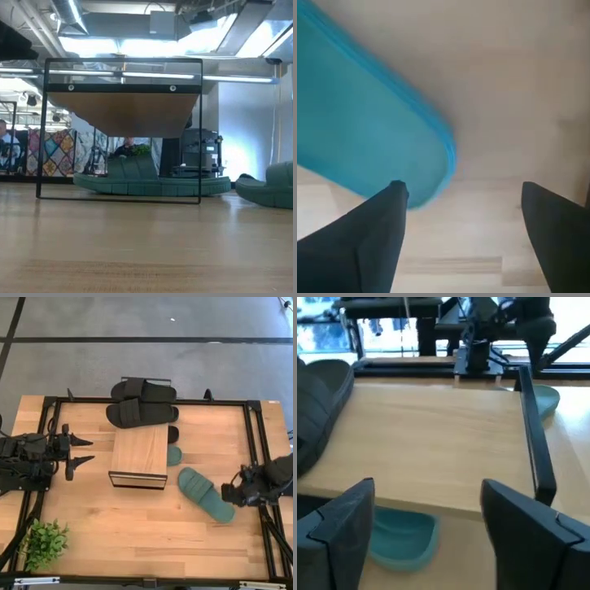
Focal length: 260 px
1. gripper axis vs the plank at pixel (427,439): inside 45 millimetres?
yes
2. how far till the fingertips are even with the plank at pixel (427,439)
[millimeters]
153
